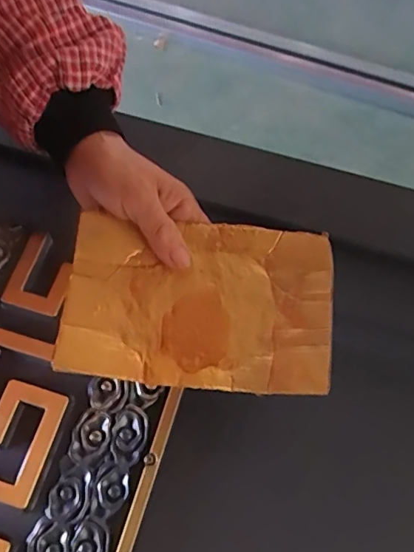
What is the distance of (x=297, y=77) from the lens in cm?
143.9

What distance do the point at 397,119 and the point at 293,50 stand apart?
36.5cm

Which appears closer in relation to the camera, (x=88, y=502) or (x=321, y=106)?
(x=88, y=502)

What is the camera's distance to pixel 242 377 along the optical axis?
30.6cm

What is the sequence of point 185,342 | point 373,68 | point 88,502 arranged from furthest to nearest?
point 373,68 > point 88,502 > point 185,342

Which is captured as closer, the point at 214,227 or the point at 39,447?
the point at 214,227

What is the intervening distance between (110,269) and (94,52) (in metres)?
0.140

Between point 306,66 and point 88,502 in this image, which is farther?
point 306,66

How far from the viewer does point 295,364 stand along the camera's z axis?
0.999 feet

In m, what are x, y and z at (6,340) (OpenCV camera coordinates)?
(-0.172, 0.055, 0.420)

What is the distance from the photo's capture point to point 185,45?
57.85 inches

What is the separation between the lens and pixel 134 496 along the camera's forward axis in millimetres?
382

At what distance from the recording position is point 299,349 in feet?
1.012

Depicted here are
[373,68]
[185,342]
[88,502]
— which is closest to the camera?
[185,342]

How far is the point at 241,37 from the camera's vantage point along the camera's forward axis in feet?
4.619

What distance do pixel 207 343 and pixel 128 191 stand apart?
10.9cm

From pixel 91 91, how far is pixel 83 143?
0.126 feet

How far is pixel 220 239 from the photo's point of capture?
1.118 feet

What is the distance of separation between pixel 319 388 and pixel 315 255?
88mm

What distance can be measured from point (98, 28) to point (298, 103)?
1224 millimetres

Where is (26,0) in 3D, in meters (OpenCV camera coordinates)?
(-0.117, -0.179, 0.332)

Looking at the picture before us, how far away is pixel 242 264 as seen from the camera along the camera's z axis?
0.335m

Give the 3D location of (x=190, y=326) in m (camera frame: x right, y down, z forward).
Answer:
(-0.011, 0.033, 0.320)
